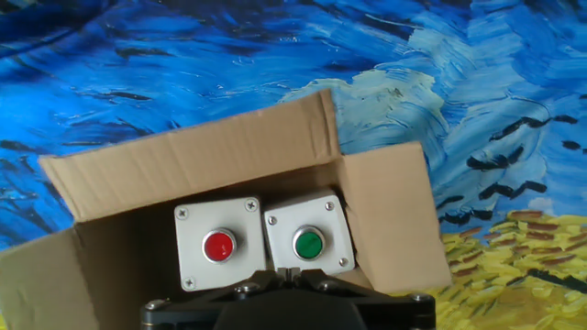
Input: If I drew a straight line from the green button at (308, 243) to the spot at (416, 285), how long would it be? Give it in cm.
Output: About 9.6 cm
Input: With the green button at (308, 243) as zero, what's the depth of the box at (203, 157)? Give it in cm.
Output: About -6.8 cm
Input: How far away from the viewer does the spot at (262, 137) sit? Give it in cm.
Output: About 29.1 cm
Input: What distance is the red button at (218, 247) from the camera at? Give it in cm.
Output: About 34.9 cm
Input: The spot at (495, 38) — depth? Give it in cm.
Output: About 45.0 cm
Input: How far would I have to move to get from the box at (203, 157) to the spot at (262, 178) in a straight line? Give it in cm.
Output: About 15.4 cm
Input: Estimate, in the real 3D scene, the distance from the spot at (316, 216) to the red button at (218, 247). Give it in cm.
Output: About 8.9 cm
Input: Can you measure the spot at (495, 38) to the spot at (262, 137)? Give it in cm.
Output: About 31.0 cm
